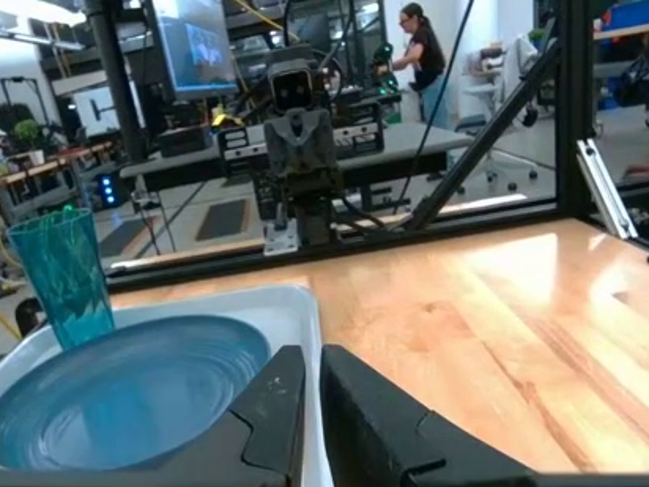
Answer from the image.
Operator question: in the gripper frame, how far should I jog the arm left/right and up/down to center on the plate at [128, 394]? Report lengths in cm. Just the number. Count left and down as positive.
14.0, 20.4
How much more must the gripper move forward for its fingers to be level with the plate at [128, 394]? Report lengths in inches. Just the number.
12.7
